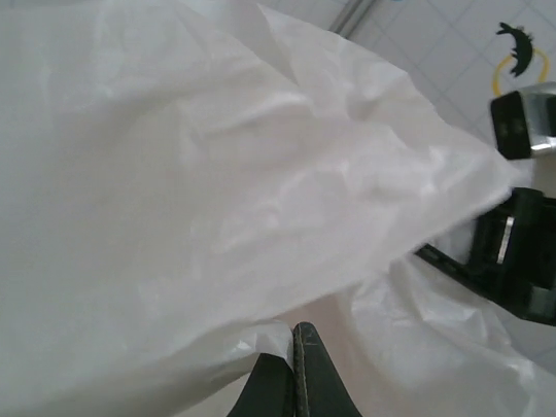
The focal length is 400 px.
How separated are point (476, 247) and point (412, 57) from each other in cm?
55.3

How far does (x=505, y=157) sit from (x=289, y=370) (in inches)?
9.17

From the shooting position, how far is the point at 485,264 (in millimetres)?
225

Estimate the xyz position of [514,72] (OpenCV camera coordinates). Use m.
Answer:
(0.356, -0.205, 0.592)

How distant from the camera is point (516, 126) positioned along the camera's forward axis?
0.767ft

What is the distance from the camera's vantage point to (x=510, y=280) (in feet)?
0.709

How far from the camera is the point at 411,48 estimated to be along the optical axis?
0.691m

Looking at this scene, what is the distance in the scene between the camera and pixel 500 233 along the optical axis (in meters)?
0.221

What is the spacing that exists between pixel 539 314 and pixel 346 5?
677mm

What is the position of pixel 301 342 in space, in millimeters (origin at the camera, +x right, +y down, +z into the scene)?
(5, 27, 80)

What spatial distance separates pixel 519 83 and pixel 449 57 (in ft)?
0.388

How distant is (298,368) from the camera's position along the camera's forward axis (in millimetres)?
72

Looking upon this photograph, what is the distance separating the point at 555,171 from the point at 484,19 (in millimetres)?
494

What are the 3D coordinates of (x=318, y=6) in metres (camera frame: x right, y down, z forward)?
(0.071, -0.350, 0.692)

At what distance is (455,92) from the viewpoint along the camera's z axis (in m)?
0.652

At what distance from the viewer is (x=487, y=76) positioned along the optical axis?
61.7cm

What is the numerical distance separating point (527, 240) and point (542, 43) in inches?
19.40

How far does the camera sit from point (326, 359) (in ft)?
0.242
